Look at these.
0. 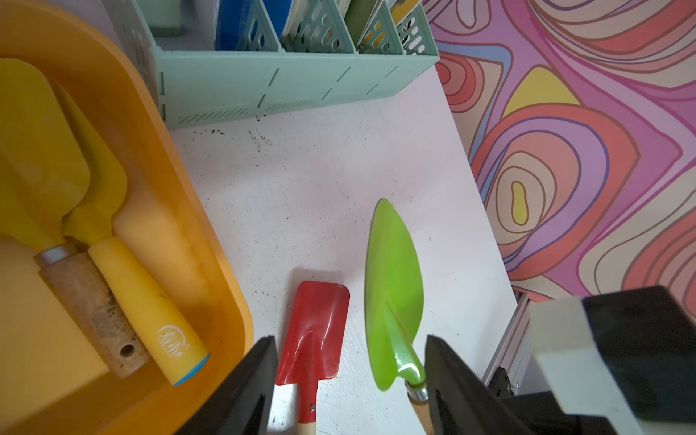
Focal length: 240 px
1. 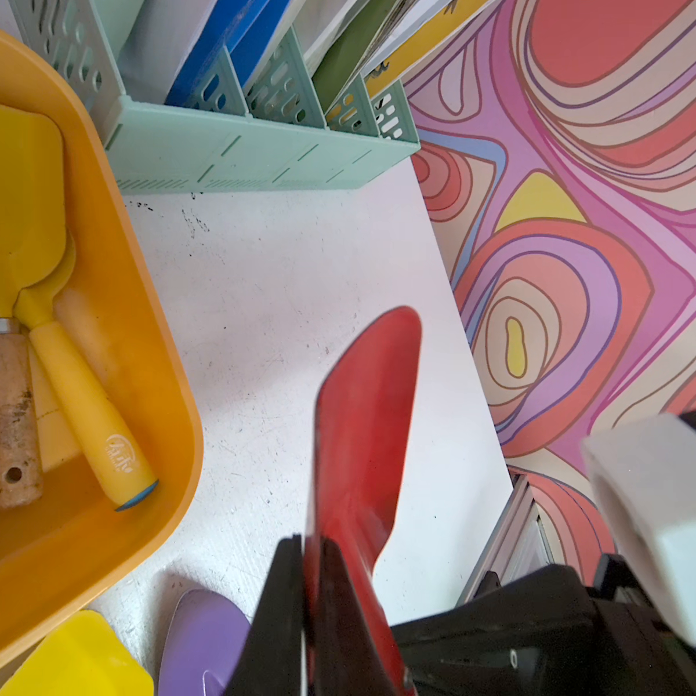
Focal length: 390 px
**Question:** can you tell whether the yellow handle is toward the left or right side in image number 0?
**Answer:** left

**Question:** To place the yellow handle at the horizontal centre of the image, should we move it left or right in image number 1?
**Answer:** right

